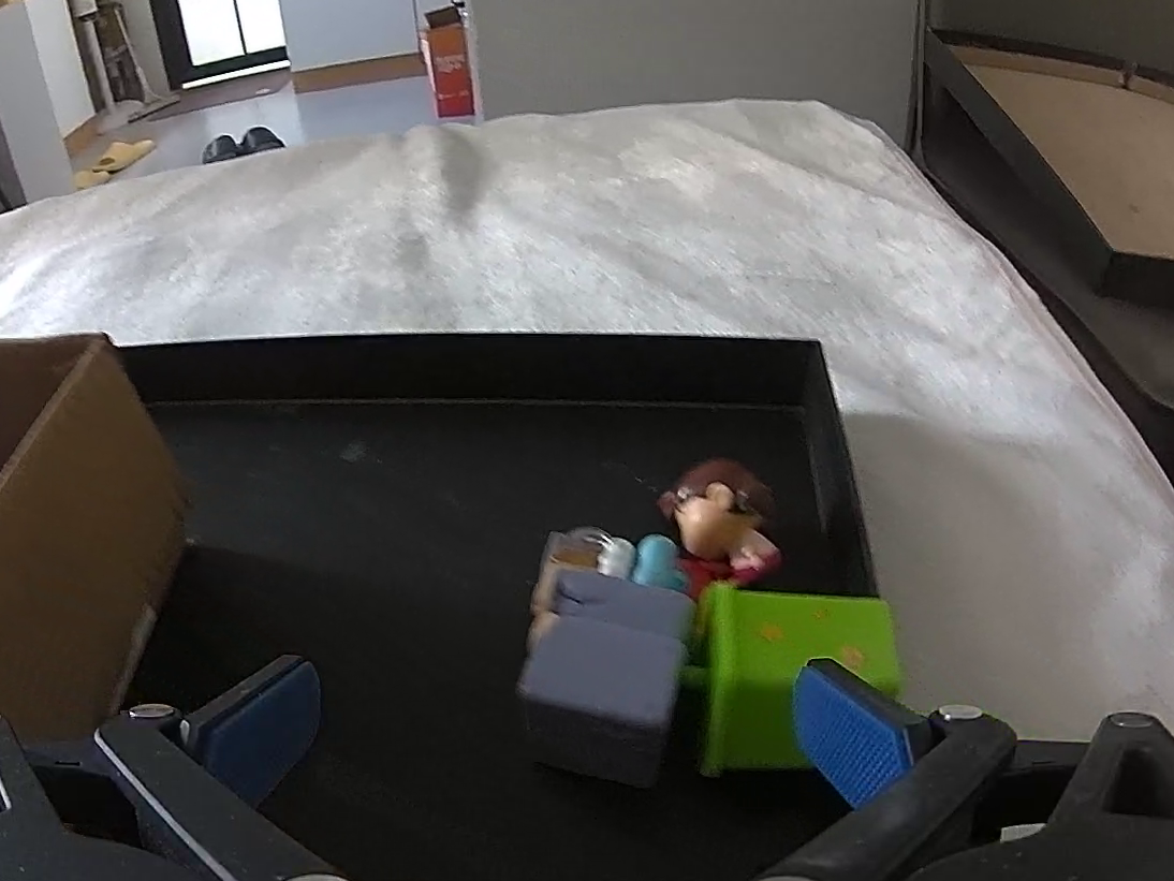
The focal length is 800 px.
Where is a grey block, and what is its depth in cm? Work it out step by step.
Position in the image: (600, 684)
Endpoints: (521, 680), (672, 716)
Apparent size = √((672 - 521)² + (716 - 680)²) = 155 px
Actual size ≈ 3.9 cm
Distance = focal length × actual size / apparent size = 800 × 3.9 / 155 = 20.1 cm
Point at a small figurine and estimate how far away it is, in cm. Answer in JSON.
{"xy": [720, 509], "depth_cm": 24.5}
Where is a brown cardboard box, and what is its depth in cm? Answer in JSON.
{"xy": [40, 568], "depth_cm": 18.8}
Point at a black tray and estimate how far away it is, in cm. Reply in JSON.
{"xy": [380, 489], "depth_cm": 30.5}
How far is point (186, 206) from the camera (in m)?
0.604
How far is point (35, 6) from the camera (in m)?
2.026
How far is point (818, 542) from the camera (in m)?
0.271
